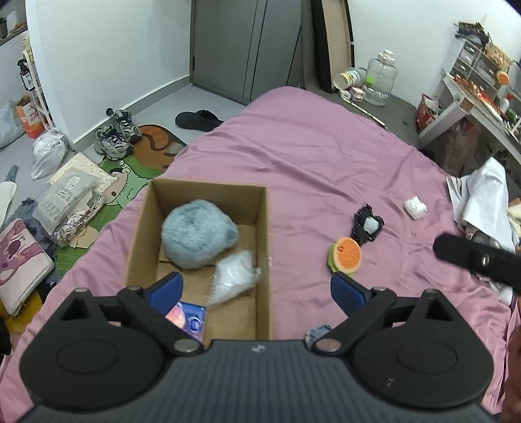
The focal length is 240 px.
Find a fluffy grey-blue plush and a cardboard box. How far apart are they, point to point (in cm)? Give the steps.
Fluffy grey-blue plush: pixel (198, 231), depth ≈ 28.1 cm
Cardboard box: pixel (245, 318), depth ≈ 29.3 cm
Difference in the image plane ≈ 12.5 cm
Depth difference = 29.3 − 28.1 = 1.2 cm
Straight-line distance = √(difference in the image plane² + depth difference²) = √(12.5² + 1.2²) = 12.6 cm
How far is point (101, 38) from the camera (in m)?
0.728
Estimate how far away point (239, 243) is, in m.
0.347
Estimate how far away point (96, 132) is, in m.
0.946
